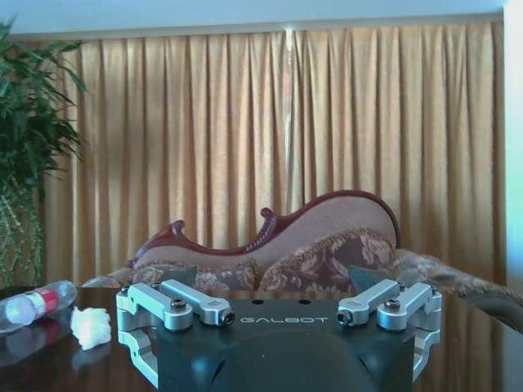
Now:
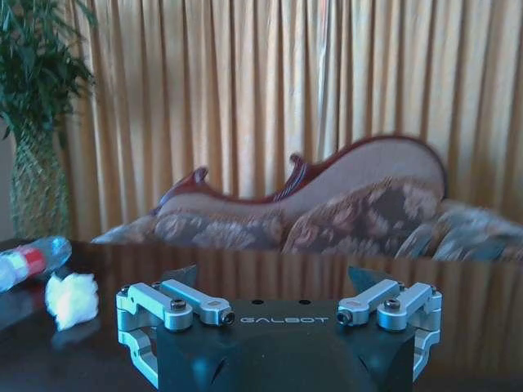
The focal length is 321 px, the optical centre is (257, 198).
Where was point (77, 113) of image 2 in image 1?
[57, 168]
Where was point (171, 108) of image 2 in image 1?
[149, 165]
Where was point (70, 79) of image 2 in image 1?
[56, 139]
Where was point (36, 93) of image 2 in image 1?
[21, 151]
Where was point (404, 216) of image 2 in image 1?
[363, 262]
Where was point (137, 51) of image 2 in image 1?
[120, 114]
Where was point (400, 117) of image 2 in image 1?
[357, 176]
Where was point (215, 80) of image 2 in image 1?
[192, 141]
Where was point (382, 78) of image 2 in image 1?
[339, 142]
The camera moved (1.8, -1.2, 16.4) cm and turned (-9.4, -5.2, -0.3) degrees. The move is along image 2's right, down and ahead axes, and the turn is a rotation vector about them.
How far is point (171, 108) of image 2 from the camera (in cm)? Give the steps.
In image 1: (149, 165)
Lens distortion: small
With the camera's turn undone = (149, 165) rotated by (9.4, 5.2, 0.3) degrees = (178, 111)
Parallax in x = 178 − 171 = 7 px, too small to triangulate
Depth ≈ 245.6 cm
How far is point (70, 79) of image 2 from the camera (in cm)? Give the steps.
In image 1: (56, 139)
Lens distortion: small
With the camera's turn undone = (56, 139) rotated by (9.4, 5.2, 0.3) degrees = (87, 86)
Parallax in x = 87 − 70 = 17 px
Pixels from centre = 87 − 257 = -170 px
Depth = (focal length × move right − pixels from centre × move ahead) ÷ parallax = (321 × 1.8 − (-170) × 16.4) ÷ 17 = (577.8 − (-2788)) ÷ 17 = 3365.8 ÷ 17 = 198.0 cm
